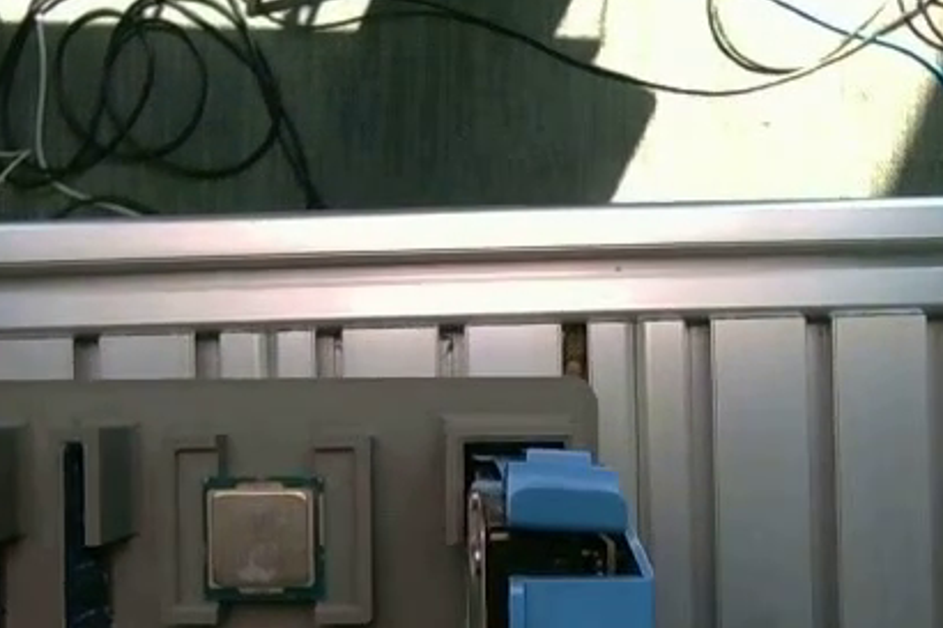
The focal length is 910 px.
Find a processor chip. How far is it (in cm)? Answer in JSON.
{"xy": [263, 523], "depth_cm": 27.7}
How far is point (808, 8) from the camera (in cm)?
112.8
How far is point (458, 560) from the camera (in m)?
0.289
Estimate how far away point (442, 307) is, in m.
0.299
